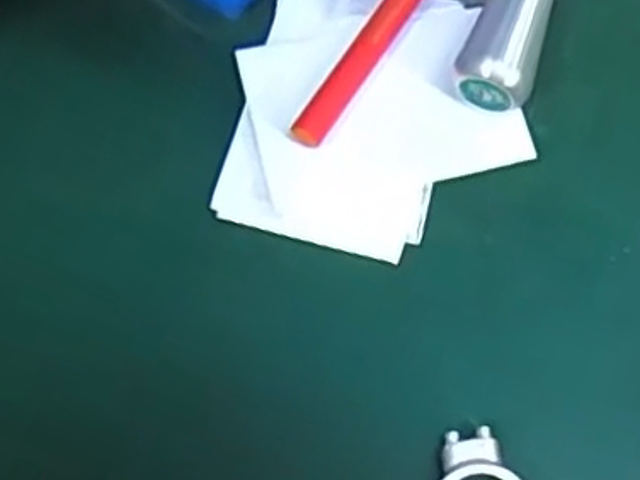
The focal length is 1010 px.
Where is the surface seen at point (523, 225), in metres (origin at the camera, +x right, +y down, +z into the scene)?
(0.056, -0.004, 0.272)

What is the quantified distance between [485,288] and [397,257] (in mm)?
25

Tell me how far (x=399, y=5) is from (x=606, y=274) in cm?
9.6

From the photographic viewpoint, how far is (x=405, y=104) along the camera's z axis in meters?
0.284

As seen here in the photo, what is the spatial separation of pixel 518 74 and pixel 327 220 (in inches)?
2.57

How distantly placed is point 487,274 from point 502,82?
0.052 meters

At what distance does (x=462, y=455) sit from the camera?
0.245m

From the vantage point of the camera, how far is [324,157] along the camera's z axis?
10.97 inches

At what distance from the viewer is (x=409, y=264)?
27.2cm

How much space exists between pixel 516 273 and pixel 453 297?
18 mm

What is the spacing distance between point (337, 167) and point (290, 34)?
4.4 centimetres

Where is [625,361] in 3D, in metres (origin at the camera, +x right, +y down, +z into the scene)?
(0.080, 0.032, 0.254)

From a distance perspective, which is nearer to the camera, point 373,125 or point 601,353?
point 601,353

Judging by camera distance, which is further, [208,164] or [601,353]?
[208,164]

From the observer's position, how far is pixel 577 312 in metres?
0.261

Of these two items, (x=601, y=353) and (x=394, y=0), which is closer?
(x=601, y=353)

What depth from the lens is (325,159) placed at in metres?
0.278

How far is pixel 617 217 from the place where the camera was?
0.267 meters

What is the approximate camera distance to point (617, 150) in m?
0.274

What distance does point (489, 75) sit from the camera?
27.0 centimetres

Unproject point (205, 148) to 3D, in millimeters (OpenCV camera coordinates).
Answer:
(-31, -25, 289)
